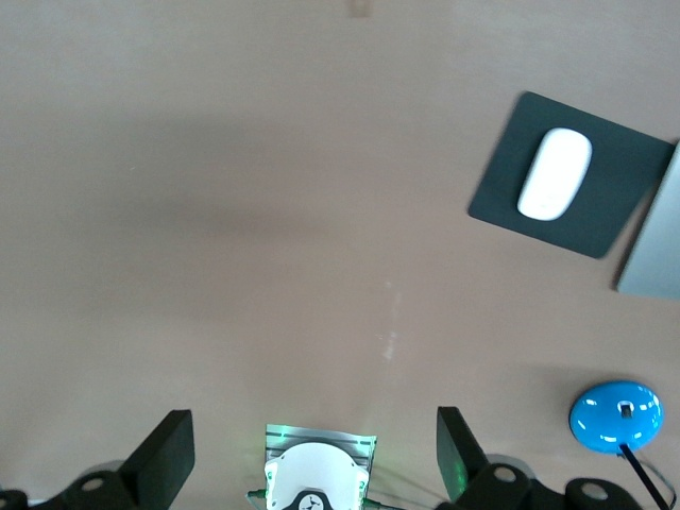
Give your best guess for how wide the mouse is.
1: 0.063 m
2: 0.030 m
1
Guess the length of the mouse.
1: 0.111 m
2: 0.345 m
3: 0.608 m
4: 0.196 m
1
